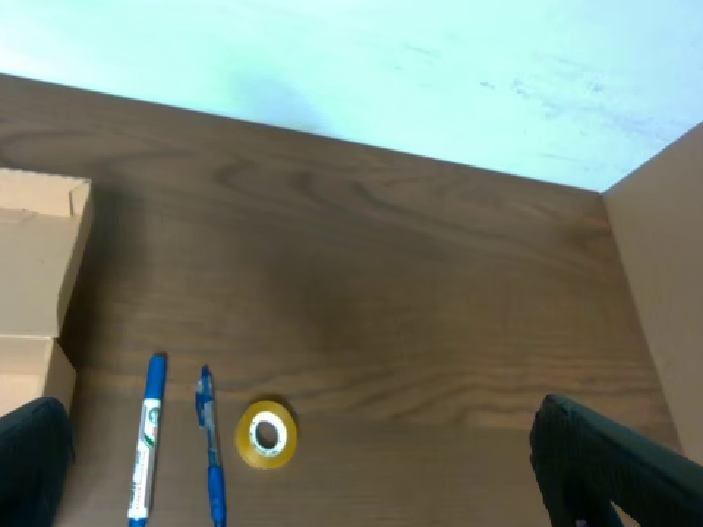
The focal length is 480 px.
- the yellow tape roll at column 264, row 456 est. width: 0.054 metres
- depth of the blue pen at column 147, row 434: 0.403 metres
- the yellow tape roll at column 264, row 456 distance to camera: 0.414 metres
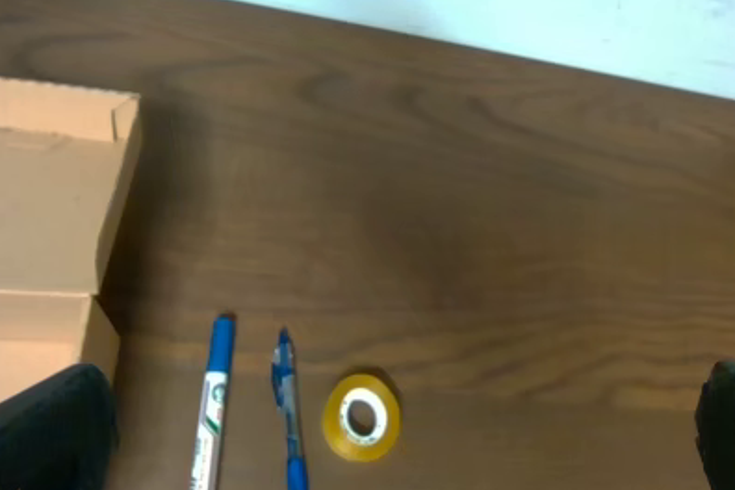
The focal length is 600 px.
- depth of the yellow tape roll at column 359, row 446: 0.415 metres
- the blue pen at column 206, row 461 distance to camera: 0.391 metres
